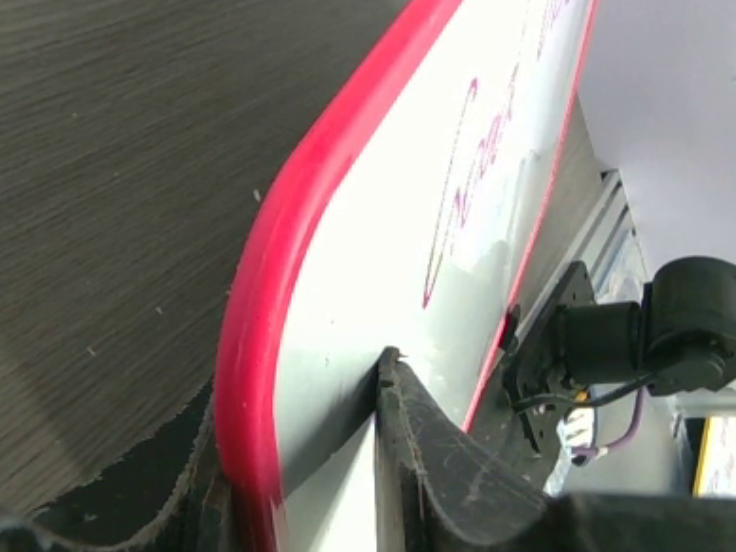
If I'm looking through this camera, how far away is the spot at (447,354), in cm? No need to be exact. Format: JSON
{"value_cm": 23}
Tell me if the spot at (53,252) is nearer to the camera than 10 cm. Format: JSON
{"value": false}
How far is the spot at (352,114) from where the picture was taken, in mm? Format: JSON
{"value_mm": 93}
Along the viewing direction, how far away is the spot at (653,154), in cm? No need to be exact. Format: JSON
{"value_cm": 80}
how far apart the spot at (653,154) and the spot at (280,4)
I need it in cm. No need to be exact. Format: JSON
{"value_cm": 55}
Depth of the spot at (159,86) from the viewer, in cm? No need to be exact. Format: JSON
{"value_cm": 30}
